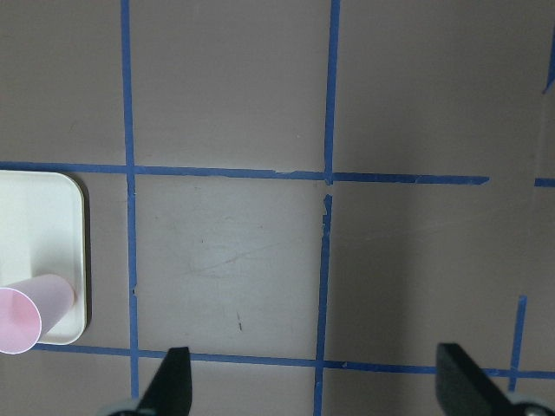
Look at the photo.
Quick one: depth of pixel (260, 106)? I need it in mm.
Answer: Close to 468 mm.
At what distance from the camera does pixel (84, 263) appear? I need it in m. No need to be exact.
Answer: About 0.51 m.
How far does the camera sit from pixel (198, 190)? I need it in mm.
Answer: Depth: 488 mm.
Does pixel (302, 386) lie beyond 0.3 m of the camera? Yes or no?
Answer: Yes
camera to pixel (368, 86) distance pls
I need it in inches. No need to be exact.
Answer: Depth: 18 in.
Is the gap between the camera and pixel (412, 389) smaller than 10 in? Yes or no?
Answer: No
